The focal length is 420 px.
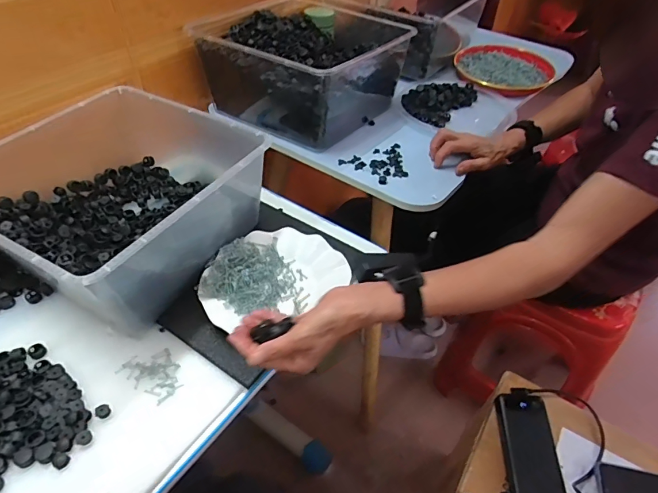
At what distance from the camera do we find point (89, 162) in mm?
685

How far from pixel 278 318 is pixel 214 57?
1.614 ft

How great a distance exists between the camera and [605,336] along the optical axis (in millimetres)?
797

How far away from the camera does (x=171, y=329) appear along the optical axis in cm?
54.1

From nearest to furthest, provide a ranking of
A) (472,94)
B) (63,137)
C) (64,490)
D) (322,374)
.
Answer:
(64,490) → (63,137) → (472,94) → (322,374)

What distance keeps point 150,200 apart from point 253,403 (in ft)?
2.076

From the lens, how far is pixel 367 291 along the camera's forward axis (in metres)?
0.421

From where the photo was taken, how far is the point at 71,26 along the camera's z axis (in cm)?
60.1

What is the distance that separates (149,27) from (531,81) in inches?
31.12

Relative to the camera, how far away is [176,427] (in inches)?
18.20

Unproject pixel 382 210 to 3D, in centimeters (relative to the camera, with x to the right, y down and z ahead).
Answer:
(9.6, -6.5, 75.7)

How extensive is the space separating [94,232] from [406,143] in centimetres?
51.4

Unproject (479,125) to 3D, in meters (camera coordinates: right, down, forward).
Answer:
(0.302, -0.242, 0.835)

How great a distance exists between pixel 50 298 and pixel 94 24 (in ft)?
1.274

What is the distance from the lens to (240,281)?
55.0 centimetres

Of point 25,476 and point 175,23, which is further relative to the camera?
point 175,23

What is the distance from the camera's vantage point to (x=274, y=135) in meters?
0.719

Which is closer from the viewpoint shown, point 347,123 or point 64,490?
point 64,490

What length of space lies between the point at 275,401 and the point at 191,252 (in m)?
0.756

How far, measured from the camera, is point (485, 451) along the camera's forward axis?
2.060 ft

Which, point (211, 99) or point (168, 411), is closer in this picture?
point (168, 411)

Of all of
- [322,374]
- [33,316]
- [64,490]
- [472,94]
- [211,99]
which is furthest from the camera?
[322,374]

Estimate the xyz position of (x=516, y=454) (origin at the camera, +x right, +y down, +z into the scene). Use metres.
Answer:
(0.273, 0.302, 0.605)
